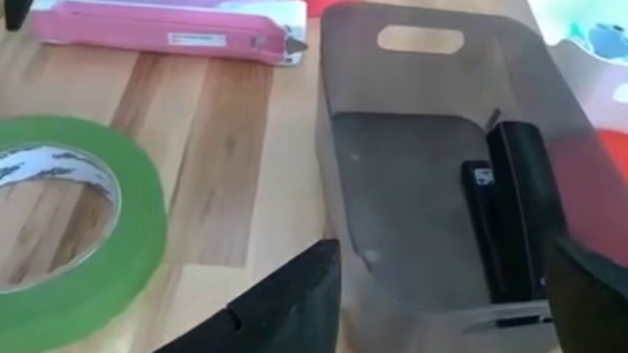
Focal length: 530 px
1. What distance separates the grey bin located at 424,88 from the camera, in centimetres? If something is missing from the image, reply can't see it.
35.2
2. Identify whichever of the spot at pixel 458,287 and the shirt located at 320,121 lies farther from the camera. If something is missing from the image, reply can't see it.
can't see it
3. Find out if the spot at pixel 447,188 is farther than 10 centimetres from the camera
Yes.
4. Distance from camera: which is greater, the spot at pixel 161,285 or the spot at pixel 18,104?
spot at pixel 18,104
5. distance camera the black stapler located at 513,225
Answer in centimetres. If something is missing from the image, reply can't see it.
26.6
